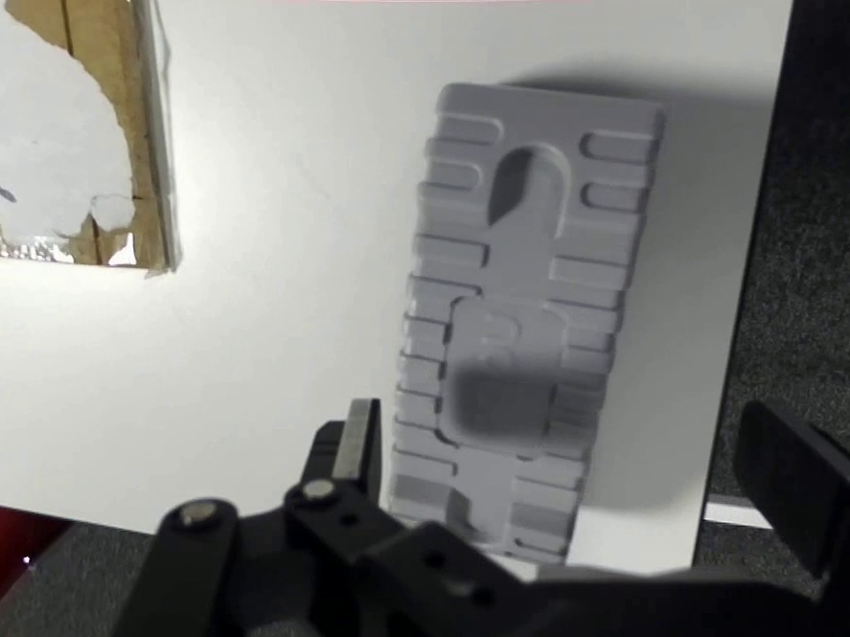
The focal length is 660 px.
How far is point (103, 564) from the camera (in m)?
1.396
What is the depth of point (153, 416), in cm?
26.8
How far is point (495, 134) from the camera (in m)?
0.155
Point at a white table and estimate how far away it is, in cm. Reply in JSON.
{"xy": [287, 316], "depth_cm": 23.8}
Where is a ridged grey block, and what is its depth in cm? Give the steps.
Pixel: (517, 259)
Edge pixels: (408, 294), (616, 337)
Span in the image = sqrt((616 - 408)^2 + (337 - 294)^2) = 212 px
Actual span ≈ 5.1 cm
Distance from the camera = focal length * actual span / span in the image = 660 * 5.1 / 212 = 15.9 cm
